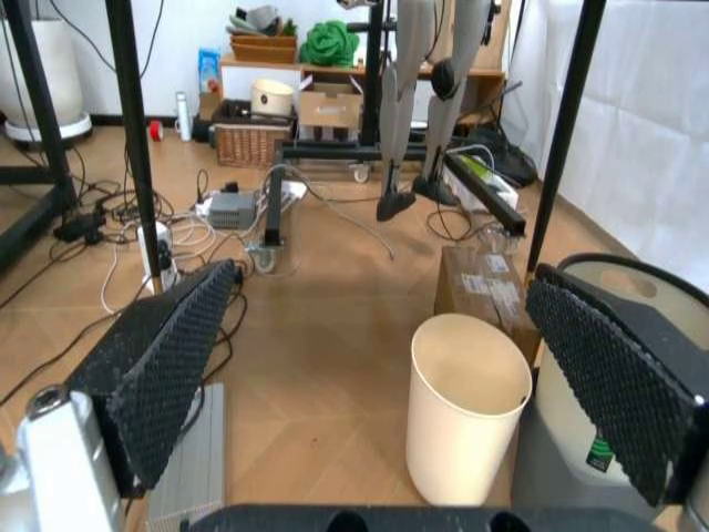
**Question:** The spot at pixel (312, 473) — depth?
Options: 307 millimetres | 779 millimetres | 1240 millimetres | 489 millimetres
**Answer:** 779 millimetres

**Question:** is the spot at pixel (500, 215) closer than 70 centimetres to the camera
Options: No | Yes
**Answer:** No

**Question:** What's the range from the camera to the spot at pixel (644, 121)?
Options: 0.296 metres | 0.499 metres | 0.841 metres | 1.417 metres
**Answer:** 1.417 metres

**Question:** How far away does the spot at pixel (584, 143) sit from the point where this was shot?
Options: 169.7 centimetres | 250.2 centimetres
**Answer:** 169.7 centimetres

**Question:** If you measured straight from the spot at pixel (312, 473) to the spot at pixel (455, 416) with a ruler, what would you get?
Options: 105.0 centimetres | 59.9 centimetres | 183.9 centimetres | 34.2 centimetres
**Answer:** 34.2 centimetres

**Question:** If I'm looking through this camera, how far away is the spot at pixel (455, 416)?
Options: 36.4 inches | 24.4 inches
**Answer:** 24.4 inches

